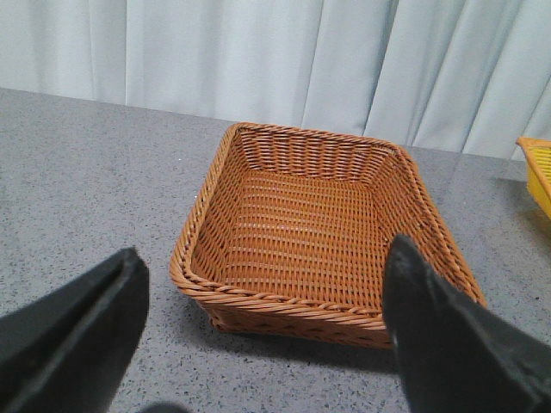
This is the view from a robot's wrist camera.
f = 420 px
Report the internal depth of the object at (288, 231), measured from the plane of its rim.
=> 57 mm
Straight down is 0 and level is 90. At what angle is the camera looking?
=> 58 degrees
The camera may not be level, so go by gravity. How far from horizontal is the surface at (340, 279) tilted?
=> 1 degree
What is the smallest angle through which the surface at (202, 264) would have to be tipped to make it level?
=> 68 degrees
